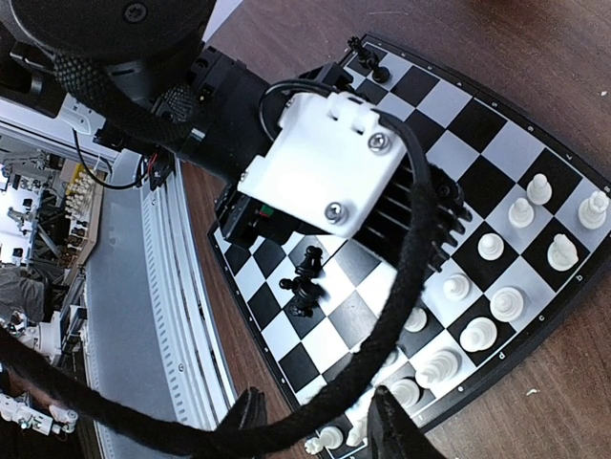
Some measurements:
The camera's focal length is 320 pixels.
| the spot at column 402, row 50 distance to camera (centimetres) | 25 |
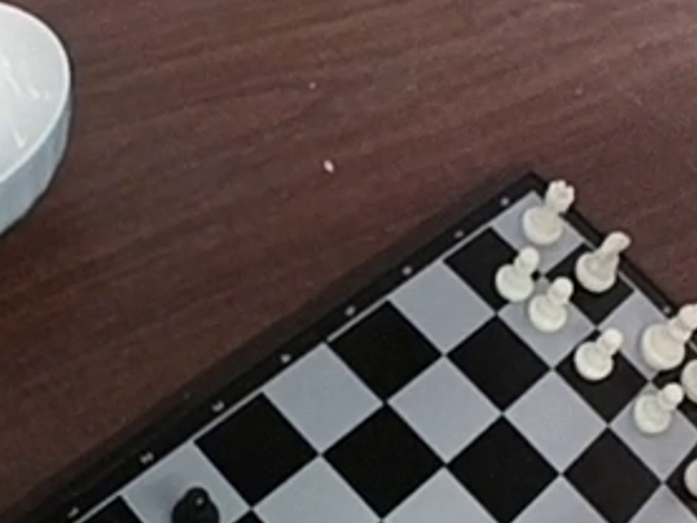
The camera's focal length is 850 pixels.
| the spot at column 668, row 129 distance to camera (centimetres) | 45 |
